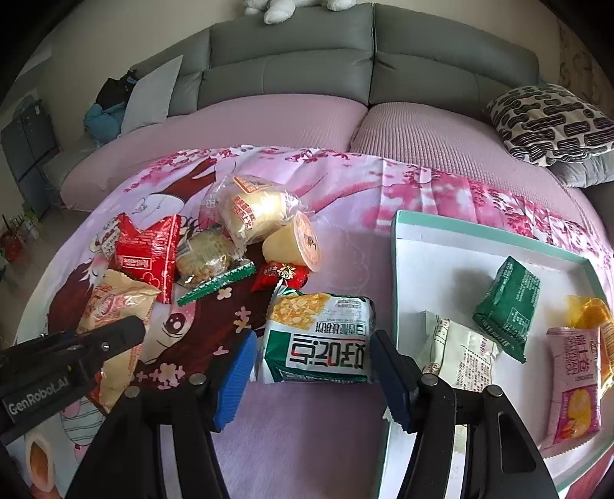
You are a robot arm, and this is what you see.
Relative to the point at (507,311), how far back does the point at (330,187) sit in centimeters?
From the viewpoint, the point at (330,187) is farther than the point at (507,311) by approximately 13.4 centimeters.
ok so the point at (297,465) and the point at (287,106), which one is further away from the camera in this shot
As for the point at (297,465) and the point at (287,106), the farther away is the point at (287,106).
Find the distance between the point at (169,261) and the camera. [centimeters]
The point at (169,261) lies at roughly 17.1 centimeters from the camera.
Would the point at (287,342) be more than 5 centimeters from the camera in this shot? Reply YES or NO.
YES.
does the point at (264,423) sit further than 20 centimeters away from the lens
Reply YES or NO.
NO.
